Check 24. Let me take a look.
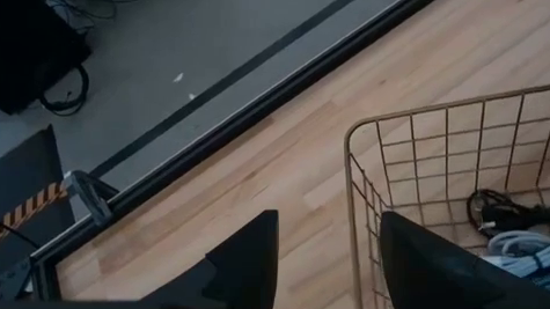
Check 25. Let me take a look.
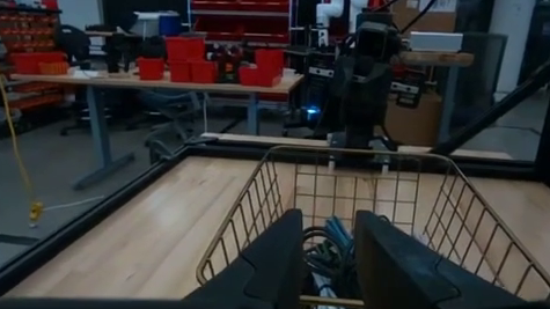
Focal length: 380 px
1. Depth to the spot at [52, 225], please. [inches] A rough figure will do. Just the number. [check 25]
89
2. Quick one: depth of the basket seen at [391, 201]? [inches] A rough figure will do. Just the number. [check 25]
24
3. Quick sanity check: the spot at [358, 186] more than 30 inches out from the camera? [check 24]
no
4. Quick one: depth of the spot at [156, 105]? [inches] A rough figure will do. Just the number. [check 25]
154
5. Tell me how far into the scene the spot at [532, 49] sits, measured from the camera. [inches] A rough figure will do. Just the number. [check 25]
175
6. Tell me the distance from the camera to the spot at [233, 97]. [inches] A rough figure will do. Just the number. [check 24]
69
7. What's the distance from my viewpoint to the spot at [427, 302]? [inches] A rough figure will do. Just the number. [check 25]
2
